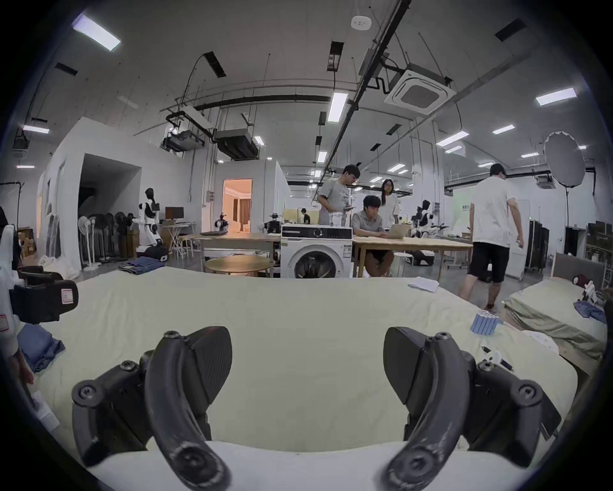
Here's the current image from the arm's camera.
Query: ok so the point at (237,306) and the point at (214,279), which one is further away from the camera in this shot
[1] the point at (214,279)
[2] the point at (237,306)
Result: 1
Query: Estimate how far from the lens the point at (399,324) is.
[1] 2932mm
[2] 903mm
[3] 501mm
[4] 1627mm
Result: 3
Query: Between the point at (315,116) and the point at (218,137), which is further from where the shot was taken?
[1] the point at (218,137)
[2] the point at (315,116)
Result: 2
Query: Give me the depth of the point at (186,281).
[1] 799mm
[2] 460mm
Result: 1
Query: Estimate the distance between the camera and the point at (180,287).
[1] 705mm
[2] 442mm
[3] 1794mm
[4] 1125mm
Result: 1
